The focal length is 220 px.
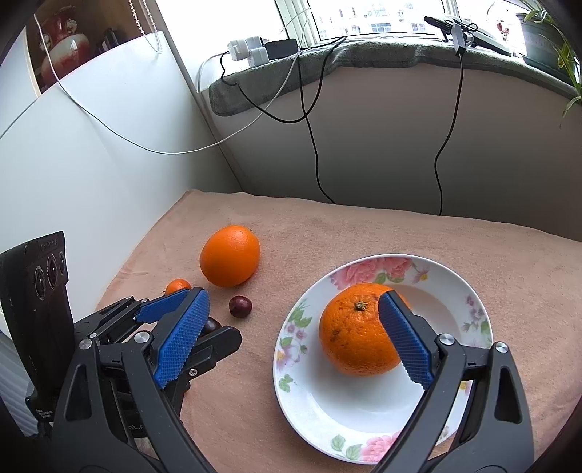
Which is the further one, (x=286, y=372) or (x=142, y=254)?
(x=142, y=254)

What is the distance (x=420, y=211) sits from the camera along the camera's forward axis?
0.39 meters

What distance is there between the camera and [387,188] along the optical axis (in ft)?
1.27

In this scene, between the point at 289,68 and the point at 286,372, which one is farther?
the point at 289,68

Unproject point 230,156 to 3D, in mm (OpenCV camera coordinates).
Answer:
(-159, -187, 537)

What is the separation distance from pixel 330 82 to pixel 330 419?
0.41 m

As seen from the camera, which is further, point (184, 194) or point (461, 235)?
point (184, 194)

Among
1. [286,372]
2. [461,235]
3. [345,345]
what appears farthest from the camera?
[461,235]

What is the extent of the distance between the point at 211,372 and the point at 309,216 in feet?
0.74

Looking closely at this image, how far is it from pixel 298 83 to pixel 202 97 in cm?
25.0

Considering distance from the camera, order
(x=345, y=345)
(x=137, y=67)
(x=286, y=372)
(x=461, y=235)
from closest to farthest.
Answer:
1. (x=345, y=345)
2. (x=286, y=372)
3. (x=461, y=235)
4. (x=137, y=67)

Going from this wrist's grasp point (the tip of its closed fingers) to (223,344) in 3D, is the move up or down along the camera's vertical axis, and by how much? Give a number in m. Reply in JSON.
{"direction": "down", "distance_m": 0.033}

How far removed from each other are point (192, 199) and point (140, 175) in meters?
0.12

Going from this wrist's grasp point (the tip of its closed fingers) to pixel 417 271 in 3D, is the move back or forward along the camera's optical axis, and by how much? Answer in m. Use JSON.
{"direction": "forward", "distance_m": 0.046}

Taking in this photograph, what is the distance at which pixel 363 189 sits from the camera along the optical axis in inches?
16.41

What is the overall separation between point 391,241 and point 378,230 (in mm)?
22

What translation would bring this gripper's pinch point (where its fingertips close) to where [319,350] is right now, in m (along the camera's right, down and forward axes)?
(0.021, 0.066, 0.039)

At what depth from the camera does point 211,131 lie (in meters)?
0.50

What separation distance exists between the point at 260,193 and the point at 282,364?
48.3cm

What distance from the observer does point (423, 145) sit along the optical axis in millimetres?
295

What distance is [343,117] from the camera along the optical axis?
0.33 metres

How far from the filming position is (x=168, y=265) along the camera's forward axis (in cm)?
32.3

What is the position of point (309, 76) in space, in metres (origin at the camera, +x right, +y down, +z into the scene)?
(0.027, -0.247, 0.299)

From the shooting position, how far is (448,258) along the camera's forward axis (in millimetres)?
195

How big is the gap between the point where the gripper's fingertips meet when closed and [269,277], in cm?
12.9

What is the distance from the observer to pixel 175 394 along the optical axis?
7.1cm

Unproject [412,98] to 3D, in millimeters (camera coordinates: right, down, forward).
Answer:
(176, -193, 252)
